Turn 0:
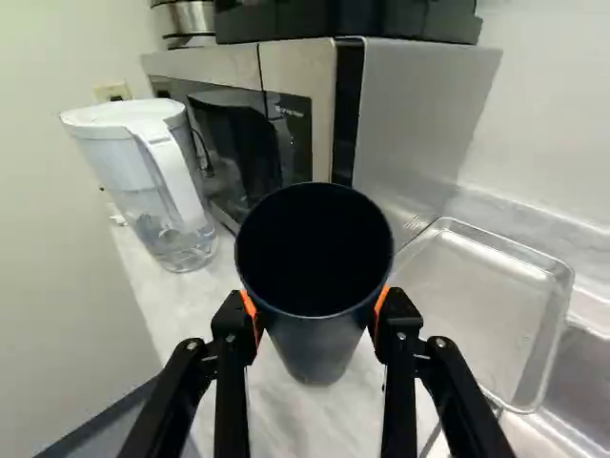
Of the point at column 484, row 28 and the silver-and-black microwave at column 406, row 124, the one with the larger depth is the point at column 484, row 28.
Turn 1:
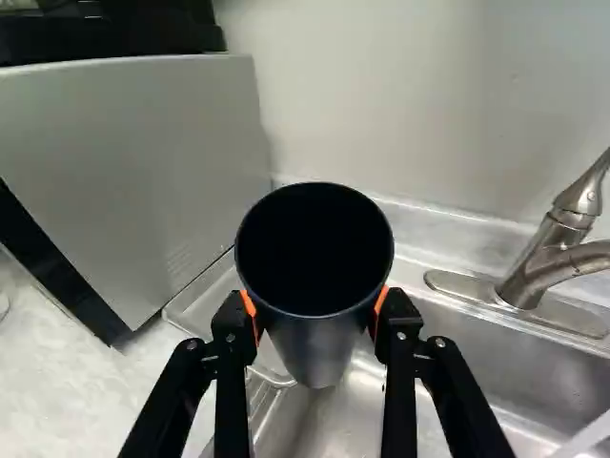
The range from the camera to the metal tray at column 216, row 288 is 39.1 cm.
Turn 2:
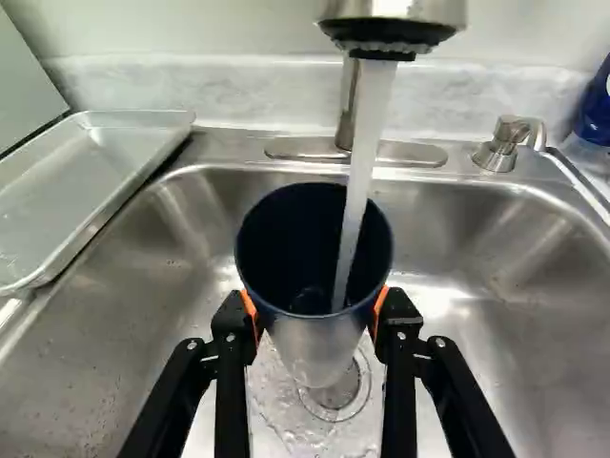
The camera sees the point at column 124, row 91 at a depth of 37.0 cm.
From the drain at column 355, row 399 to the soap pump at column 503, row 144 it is 39.3 cm.
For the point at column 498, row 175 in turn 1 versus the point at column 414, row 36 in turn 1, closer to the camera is the point at column 414, row 36 in turn 1.
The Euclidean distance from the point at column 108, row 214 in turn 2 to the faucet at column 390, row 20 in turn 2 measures 29.1 cm.
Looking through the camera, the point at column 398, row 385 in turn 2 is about 9.8 cm away.
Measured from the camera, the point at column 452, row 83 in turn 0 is 25.6 cm away.
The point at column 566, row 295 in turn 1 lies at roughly 37.4 cm from the camera.
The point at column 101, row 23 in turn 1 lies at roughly 20.8 cm from the camera.
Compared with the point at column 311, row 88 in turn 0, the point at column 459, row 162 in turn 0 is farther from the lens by 26.0 cm.
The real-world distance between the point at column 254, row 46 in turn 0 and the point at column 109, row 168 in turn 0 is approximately 23.1 cm.
